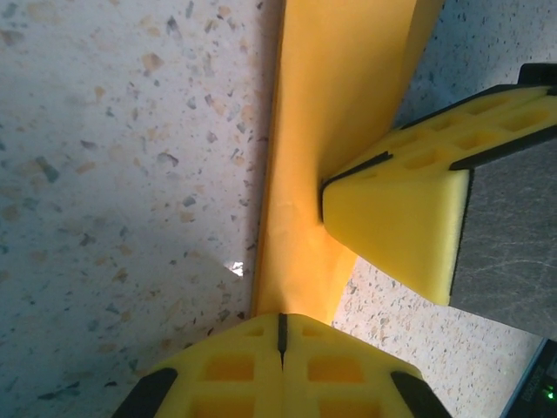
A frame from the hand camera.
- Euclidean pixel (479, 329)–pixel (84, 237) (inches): 9.4
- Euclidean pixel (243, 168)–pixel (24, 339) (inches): 2.2
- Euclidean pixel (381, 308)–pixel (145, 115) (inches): 4.5
